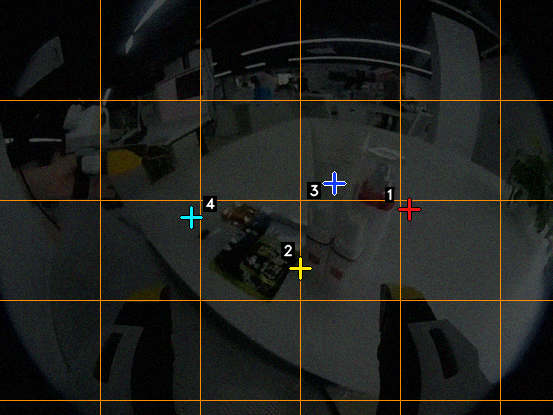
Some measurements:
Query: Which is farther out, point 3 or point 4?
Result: Point 4 sits farther back.
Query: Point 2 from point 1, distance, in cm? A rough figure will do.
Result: I get 28 cm.
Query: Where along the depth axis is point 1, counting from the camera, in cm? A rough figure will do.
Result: Looks like 32 cm.
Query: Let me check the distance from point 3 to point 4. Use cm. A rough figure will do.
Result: 30 cm
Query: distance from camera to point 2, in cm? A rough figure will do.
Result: The depth is 25 cm.
